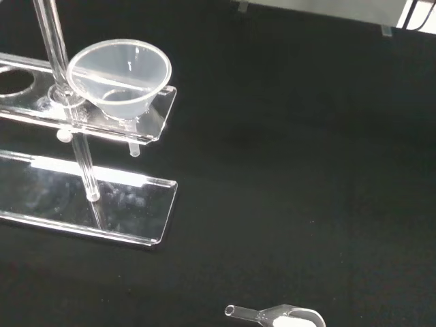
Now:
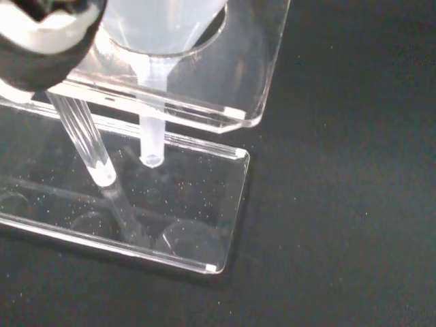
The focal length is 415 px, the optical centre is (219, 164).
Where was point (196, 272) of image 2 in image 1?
[145, 245]
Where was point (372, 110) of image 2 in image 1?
[249, 160]
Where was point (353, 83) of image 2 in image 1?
[240, 145]
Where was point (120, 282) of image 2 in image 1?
[102, 249]
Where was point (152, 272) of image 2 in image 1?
[120, 244]
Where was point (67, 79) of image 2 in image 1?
[90, 127]
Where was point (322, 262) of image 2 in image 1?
[215, 237]
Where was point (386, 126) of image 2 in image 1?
[256, 168]
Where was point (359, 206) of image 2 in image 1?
[238, 209]
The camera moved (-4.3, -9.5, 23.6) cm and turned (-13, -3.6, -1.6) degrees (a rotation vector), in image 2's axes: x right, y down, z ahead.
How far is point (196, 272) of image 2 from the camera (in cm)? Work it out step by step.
In image 1: (145, 245)
Lens distortion: small
With the camera's turn undone = (145, 245) rotated by (13, 3.6, 1.6) degrees = (172, 148)
Disparity in y = 148 - 272 = -124 px
Pixels from centre = 148 - 164 = -16 px
Depth = (focal length * move down - pixels from centre * move ahead) / disparity = (415 * (-9.5) - (-16) * 23.6) / (-124) = (-3942.5 - (-377.6)) / (-124) = -3564.9 / (-124) = 28.7 cm
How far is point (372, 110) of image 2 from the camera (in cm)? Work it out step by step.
In image 1: (249, 160)
Lens distortion: small
With the camera's turn undone = (249, 160) rotated by (13, 3.6, 1.6) degrees = (278, 65)
Disparity in x = 278 - 372 = -94 px
Pixels from centre = 278 - 219 = 59 px
Depth = (focal length * move right - pixels from centre * move ahead) / disparity = (415 * (-4.3) - 59 * 23.6) / (-94) = (-1784.5 - 1392.4) / (-94) = -3176.9 / (-94) = 33.8 cm
